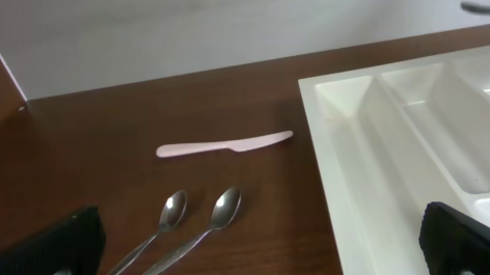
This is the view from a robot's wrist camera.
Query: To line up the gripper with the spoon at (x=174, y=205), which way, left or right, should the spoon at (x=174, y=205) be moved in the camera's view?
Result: right
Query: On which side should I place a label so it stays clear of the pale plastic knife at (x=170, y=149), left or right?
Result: right
